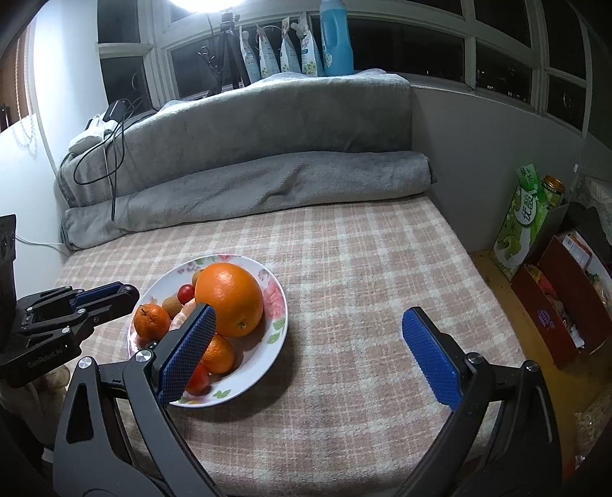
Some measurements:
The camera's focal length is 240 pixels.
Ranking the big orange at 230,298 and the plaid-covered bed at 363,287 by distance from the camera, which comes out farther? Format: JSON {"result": "plaid-covered bed"}
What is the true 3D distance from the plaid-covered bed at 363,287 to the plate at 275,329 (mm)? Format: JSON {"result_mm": 109}
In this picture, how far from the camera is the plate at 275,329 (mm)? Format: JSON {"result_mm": 193}
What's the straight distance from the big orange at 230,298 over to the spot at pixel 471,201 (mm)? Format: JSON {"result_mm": 543}
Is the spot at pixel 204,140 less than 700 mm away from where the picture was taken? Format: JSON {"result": true}
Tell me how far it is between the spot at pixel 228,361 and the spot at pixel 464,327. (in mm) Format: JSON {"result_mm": 225}
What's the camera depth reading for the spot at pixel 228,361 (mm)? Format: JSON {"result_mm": 172}
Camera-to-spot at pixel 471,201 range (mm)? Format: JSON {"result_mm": 452}
